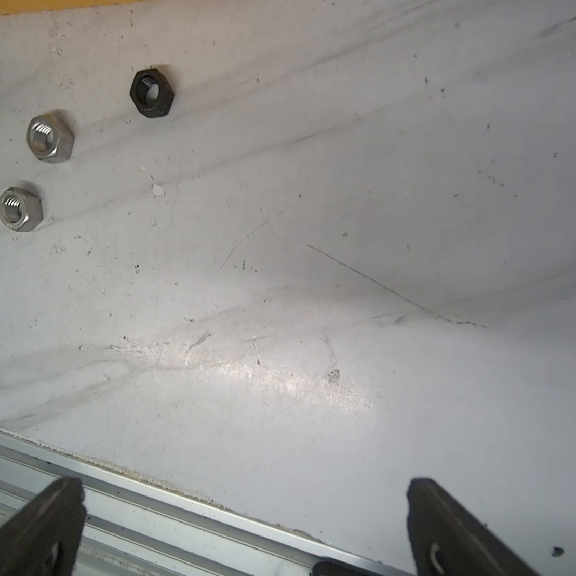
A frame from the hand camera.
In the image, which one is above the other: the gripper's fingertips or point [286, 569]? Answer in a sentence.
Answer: The gripper's fingertips appear above point [286, 569] in the image.
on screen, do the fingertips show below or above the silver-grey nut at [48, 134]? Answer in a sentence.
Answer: The fingertips appear below the silver-grey nut at [48, 134] in the picture.
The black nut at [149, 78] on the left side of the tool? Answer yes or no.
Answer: yes
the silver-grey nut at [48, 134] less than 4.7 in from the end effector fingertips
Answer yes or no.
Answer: no
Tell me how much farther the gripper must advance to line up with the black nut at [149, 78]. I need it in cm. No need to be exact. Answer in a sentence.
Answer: The gripper's remaining advance to be level with the black nut at [149, 78] is 16 cm.
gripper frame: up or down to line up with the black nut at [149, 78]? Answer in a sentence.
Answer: For pointing at the black nut at [149, 78], the required vertical shift in the gripper's frame is up.
